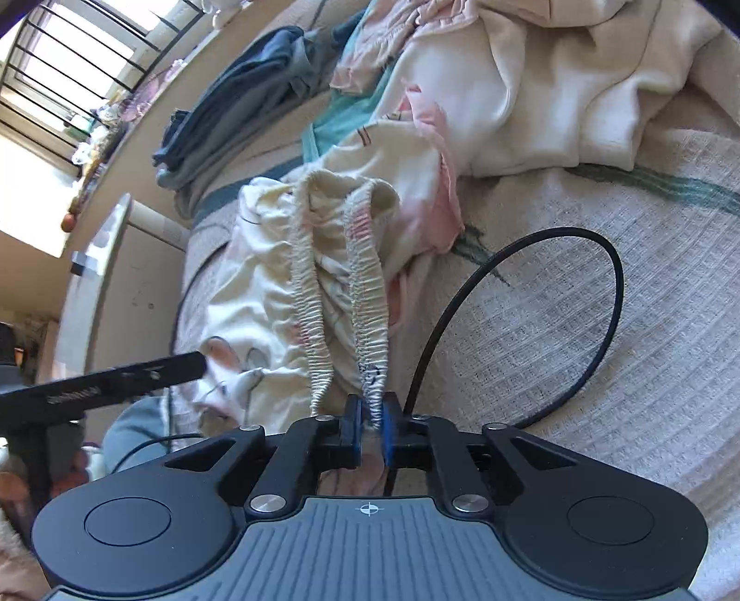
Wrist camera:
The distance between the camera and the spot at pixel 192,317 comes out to 0.317 m.
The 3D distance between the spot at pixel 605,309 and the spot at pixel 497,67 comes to 0.168 m.
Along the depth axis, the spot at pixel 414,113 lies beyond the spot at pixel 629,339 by 0.040 m.
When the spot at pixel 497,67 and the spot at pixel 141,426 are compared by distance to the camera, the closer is the spot at pixel 497,67.
